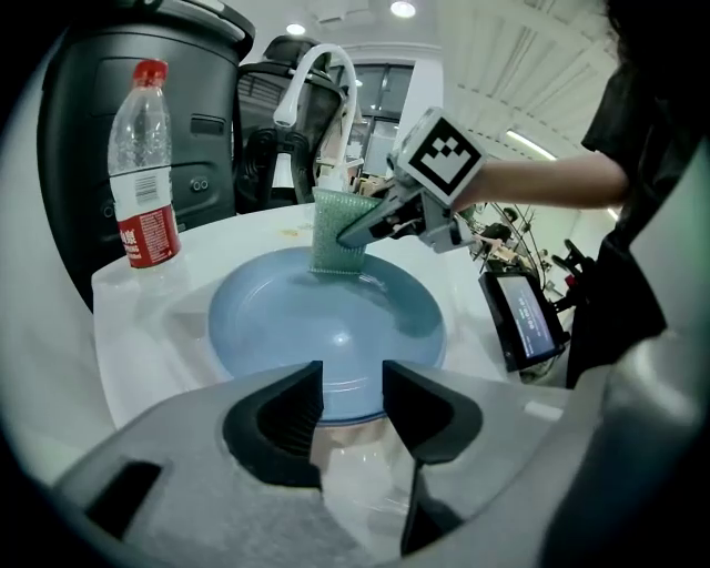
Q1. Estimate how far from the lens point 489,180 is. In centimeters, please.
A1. Around 12.8 cm.

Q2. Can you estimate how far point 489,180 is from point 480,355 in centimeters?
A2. Around 21.5 cm.

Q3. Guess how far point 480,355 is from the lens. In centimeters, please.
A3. Around 18.5 cm.

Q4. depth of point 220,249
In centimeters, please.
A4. Around 20.3 cm.

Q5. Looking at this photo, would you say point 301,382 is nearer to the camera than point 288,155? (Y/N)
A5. Y.

